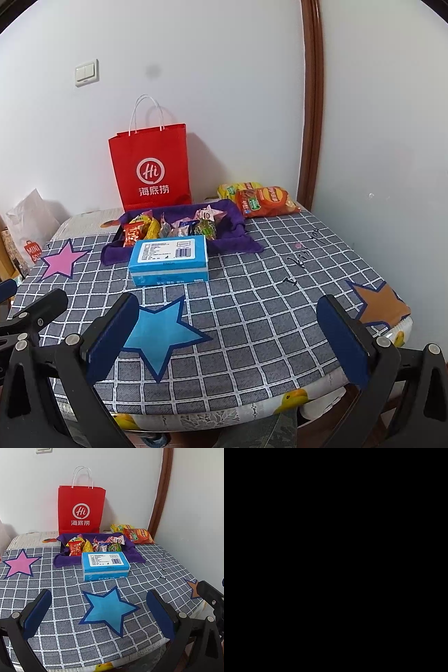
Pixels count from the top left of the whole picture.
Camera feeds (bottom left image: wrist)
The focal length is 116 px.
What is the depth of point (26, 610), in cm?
6.7
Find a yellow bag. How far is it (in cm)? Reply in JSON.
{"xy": [119, 527], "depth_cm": 68.4}
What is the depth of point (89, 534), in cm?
59.8
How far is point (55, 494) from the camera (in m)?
0.538
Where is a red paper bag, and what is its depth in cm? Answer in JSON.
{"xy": [81, 509], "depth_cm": 52.8}
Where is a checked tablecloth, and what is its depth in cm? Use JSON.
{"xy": [63, 586], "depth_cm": 34.4}
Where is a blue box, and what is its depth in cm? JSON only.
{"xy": [105, 565], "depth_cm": 36.7}
